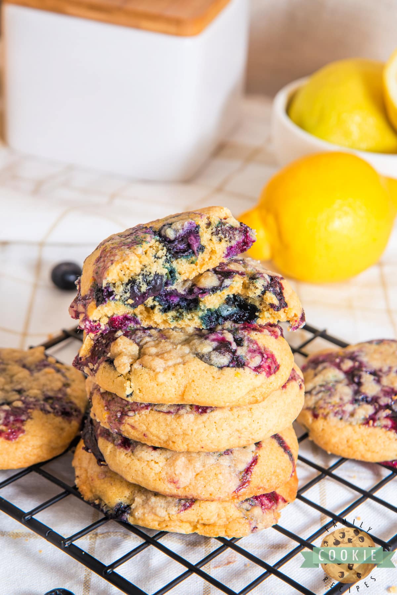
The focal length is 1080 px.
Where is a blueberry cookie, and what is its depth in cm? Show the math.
Pixel: (207, 301)
Edges: (81, 322), (293, 292)
Apparent size = sqrt((293 - 81)^2 + (322 - 292)^2) = 214 px
Physical size ≈ 8.2 cm
Distance from the camera = focal length * physical size / apparent size = 1080 * 8.2 / 214 = 41.4 cm
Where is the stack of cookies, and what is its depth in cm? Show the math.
Pixel: (187, 378)
Edges: (175, 216), (201, 533)
Apparent size = sqrt((201 - 175)^2 + (533 - 216)^2) = 318 px
Physical size ≈ 12.1 cm
Distance from the camera = focal length * physical size / apparent size = 1080 * 12.1 / 318 = 41.1 cm
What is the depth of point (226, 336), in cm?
40.9
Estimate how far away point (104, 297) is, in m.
0.395
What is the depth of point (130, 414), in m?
0.408
